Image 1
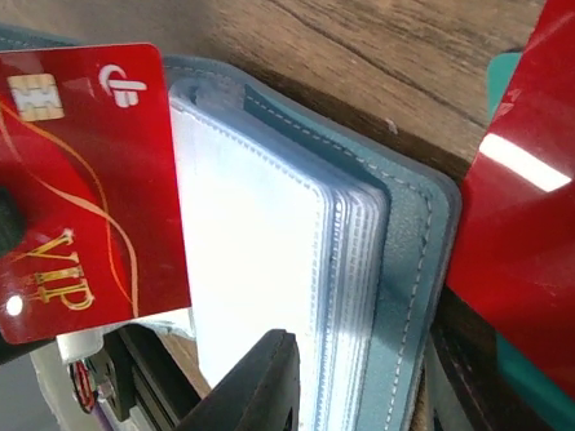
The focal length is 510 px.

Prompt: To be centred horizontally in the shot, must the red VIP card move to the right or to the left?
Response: right

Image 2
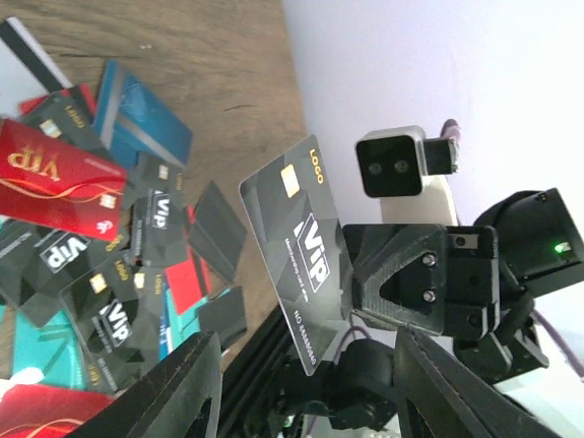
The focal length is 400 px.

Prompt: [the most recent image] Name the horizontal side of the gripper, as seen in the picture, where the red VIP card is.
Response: left

